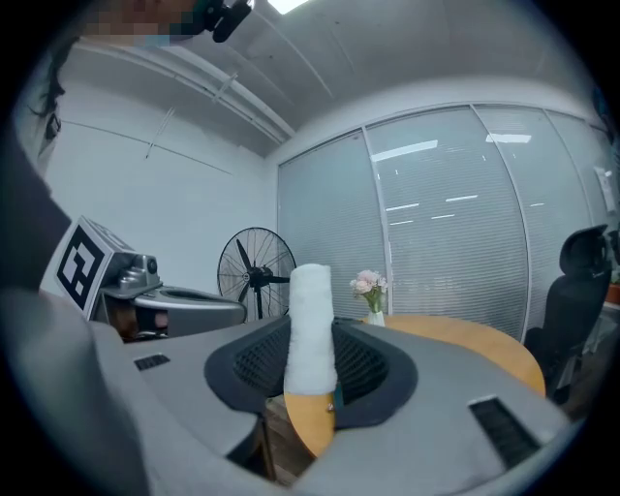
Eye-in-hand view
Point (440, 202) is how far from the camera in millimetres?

826 mm

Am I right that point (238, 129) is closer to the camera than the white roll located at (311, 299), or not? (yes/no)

No

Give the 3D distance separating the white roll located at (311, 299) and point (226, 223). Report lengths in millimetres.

1582 mm

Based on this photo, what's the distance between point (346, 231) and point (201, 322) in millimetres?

1207 mm

